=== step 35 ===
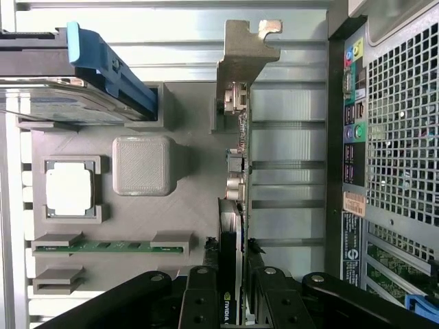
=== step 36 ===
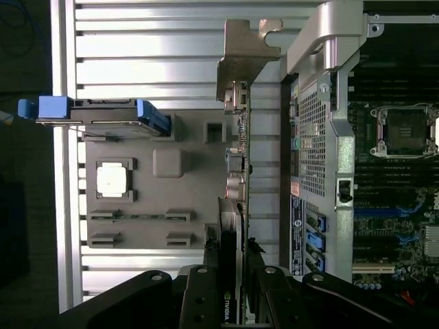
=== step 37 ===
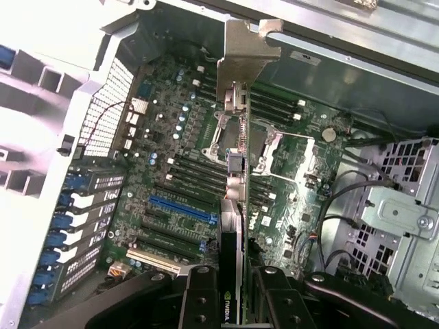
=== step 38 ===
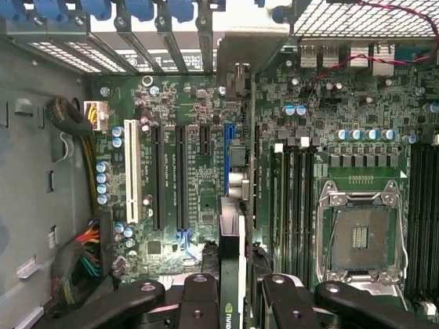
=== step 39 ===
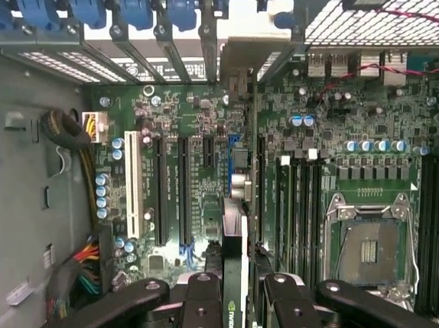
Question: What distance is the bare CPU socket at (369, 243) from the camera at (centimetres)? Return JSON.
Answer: {"value_cm": 25.5}

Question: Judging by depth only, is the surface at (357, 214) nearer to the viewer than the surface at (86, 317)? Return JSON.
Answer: {"value": false}

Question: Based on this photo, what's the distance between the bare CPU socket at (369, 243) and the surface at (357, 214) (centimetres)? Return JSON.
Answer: {"value_cm": 2.7}

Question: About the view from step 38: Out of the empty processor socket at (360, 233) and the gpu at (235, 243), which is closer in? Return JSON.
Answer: {"value": "gpu"}

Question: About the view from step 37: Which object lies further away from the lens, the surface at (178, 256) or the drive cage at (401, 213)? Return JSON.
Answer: {"value": "surface at (178, 256)"}

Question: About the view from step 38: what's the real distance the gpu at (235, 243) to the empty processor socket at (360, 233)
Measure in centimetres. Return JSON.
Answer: {"value_cm": 18.9}

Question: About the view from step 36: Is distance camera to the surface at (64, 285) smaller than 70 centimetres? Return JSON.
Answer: {"value": true}

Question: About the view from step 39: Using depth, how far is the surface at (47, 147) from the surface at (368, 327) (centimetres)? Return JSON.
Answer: {"value_cm": 19.7}

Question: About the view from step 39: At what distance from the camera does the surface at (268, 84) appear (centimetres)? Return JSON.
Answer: {"value_cm": 24.5}

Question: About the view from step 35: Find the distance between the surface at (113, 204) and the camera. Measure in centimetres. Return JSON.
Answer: {"value_cm": 26.8}

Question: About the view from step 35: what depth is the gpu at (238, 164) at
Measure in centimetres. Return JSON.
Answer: {"value_cm": 14.8}

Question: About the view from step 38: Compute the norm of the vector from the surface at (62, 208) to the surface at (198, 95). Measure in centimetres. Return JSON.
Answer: {"value_cm": 13.8}

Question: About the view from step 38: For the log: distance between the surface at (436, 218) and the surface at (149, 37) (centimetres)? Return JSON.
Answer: {"value_cm": 27.9}

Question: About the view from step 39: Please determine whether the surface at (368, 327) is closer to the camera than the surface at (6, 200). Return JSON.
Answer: {"value": true}

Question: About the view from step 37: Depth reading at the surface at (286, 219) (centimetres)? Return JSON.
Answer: {"value_cm": 38.6}

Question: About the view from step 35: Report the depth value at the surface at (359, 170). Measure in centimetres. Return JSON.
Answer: {"value_cm": 22.6}

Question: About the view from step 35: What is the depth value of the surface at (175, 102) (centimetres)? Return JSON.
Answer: {"value_cm": 26.4}

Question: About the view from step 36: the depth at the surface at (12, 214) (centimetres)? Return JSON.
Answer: {"value_cm": 128.5}

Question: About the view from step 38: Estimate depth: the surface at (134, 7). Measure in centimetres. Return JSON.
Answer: {"value_cm": 13.9}

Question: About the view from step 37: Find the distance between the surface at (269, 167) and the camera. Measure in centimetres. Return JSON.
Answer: {"value_cm": 37.4}

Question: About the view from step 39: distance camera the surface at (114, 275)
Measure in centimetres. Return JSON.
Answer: {"value_cm": 25.2}

